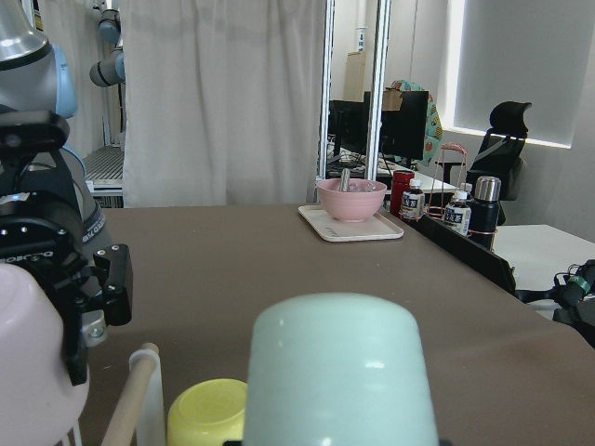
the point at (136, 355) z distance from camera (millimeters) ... 287
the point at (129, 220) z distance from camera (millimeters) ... 1170
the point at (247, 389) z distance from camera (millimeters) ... 135
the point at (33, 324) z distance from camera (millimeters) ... 204
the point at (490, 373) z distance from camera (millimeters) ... 563
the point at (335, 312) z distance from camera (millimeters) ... 133
